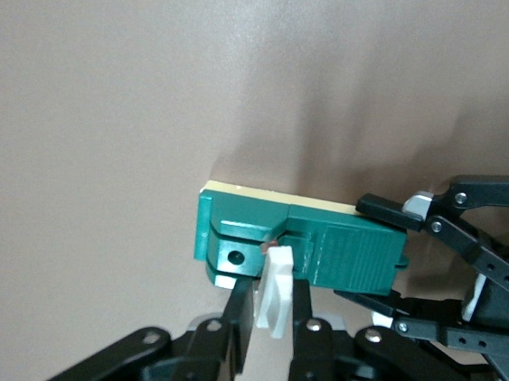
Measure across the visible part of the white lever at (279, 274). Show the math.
Real span ~ 3.8 cm
Endpoints: (266, 329), (287, 245)
Apparent span = sqrt((287 - 266)**2 + (329 - 245)**2) = 87 px
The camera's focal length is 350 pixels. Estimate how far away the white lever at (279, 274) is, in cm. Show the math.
Distance = focal length * real span / apparent span = 350 * 3.8 / 87 = 15.3 cm
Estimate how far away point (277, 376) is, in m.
0.26
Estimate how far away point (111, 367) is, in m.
0.10
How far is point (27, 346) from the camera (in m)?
0.27
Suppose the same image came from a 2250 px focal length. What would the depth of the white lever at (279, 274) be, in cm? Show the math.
Distance = focal length * real span / apparent span = 2250 * 3.8 / 87 = 98.3 cm
